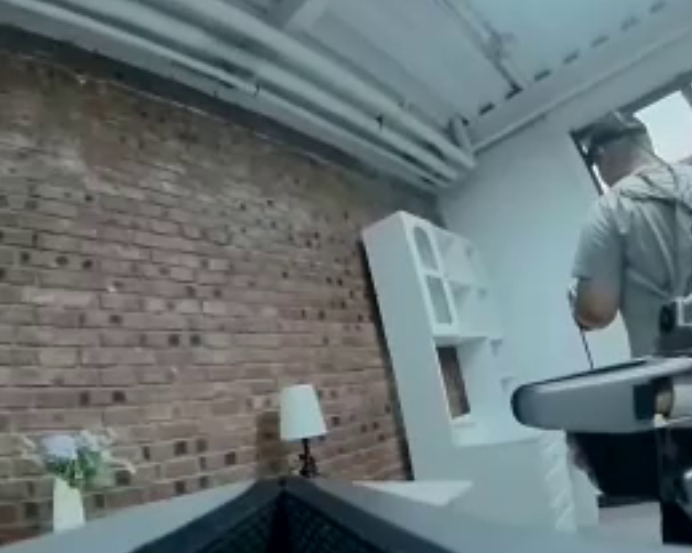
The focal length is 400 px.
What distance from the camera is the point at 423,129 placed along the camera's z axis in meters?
2.377

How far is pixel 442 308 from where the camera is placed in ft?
6.751

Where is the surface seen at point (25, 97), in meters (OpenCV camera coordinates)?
(-1.062, -0.638, 1.042)

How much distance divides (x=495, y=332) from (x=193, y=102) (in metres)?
2.124

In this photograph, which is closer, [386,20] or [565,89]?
[386,20]

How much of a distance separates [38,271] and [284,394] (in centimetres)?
87.4

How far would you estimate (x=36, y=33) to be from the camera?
3.704 feet

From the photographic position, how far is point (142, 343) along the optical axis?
1.130 meters

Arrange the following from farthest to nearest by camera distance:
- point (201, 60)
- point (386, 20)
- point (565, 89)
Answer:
point (565, 89), point (386, 20), point (201, 60)

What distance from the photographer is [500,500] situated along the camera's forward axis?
5.122 ft

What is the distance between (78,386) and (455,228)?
2.786 meters

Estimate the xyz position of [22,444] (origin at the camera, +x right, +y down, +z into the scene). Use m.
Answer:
(-0.806, 0.435, 0.768)

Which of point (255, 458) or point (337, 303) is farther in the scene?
point (337, 303)

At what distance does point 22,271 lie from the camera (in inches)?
35.70

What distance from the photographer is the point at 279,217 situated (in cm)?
180.5

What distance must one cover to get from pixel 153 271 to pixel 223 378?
44.1 cm

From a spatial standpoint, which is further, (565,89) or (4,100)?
(565,89)

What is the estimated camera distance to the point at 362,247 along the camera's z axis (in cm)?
224.2

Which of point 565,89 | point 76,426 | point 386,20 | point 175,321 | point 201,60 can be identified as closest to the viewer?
point 76,426

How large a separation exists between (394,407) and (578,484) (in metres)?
1.112

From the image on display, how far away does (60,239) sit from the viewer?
102.1 cm

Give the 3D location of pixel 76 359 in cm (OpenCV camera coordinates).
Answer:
(-74.9, 23.4, 95.3)

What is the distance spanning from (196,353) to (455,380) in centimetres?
164.9
